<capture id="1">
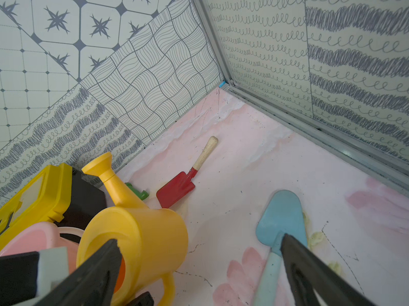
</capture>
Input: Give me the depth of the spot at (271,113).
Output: about 47.0 cm
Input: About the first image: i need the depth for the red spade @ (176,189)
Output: about 42.9 cm
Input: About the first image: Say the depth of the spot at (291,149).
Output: about 36.1 cm
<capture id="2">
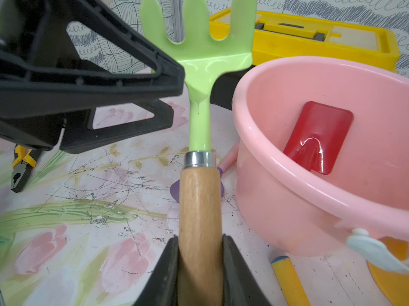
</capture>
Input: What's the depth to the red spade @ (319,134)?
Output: about 25.6 cm
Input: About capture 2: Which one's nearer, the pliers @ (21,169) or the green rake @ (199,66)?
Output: the green rake
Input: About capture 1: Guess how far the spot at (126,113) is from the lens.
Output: about 56.1 cm
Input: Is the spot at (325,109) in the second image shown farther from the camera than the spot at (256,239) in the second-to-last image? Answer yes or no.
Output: no
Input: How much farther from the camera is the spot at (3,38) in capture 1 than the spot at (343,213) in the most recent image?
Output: 25.3 cm
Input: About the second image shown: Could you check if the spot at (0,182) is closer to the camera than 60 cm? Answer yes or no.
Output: yes
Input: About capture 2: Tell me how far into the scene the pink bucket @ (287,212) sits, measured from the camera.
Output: about 16.6 cm
